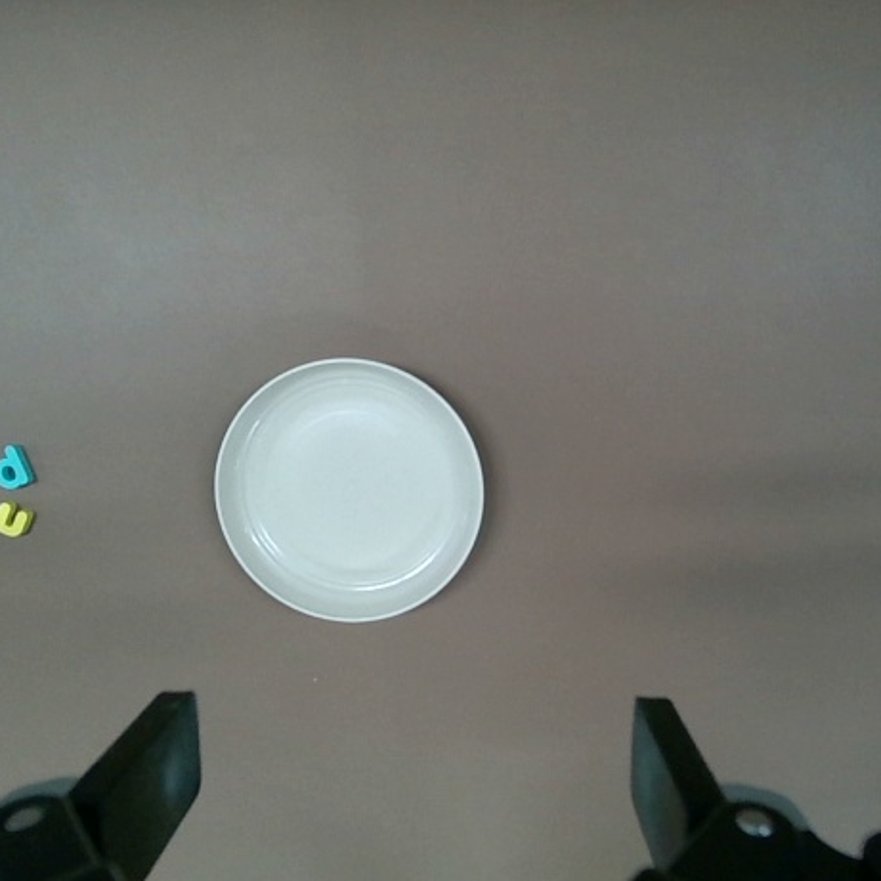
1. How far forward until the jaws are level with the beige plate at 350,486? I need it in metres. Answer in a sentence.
The forward distance from the fingertips along the approach axis to the beige plate at 350,486 is 0.400m.
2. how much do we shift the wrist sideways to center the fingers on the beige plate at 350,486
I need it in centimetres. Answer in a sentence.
The lateral shift required before the jaws line up with the beige plate at 350,486 is 7.7cm left.
